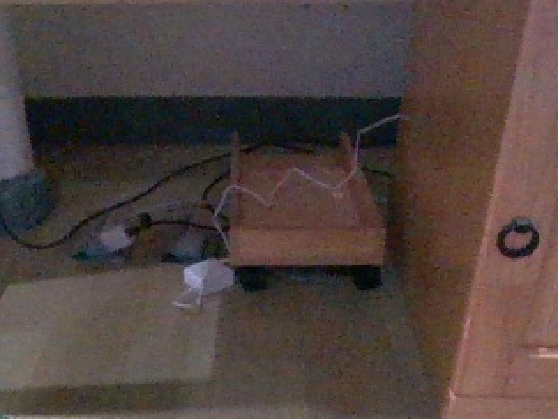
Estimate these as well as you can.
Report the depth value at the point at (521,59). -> 26.7 in
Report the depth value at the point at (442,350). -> 34.8 in
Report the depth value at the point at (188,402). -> 35.7 in
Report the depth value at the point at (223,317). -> 42.5 in
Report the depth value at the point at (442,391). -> 34.4 in
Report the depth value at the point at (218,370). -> 38.0 in
